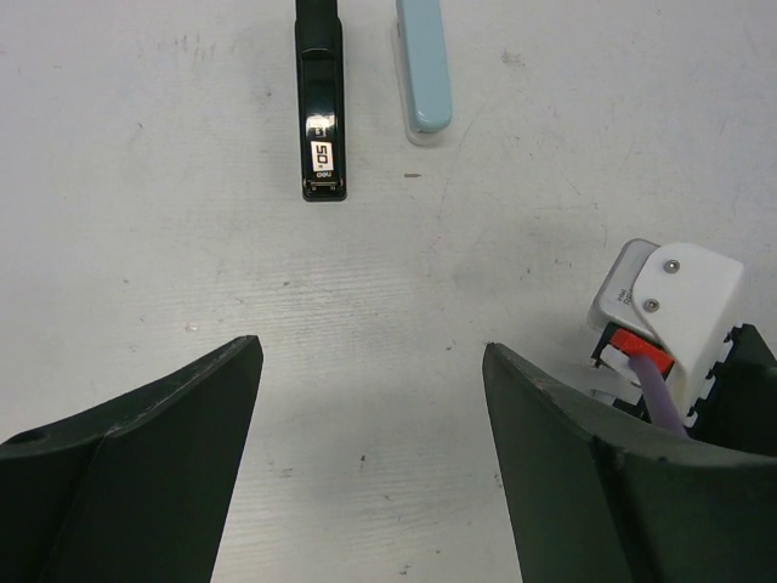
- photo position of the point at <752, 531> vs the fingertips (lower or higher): lower
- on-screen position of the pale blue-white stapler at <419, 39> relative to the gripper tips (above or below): above
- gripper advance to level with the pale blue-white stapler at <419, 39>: 26 cm
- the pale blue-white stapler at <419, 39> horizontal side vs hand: right
